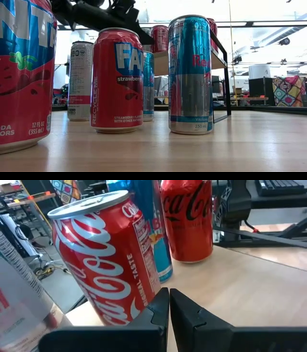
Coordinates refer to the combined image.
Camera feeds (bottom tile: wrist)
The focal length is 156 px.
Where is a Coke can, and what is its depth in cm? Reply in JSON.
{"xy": [108, 258], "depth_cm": 10.6}
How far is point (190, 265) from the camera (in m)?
0.229
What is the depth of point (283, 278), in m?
0.175
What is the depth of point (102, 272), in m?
0.110
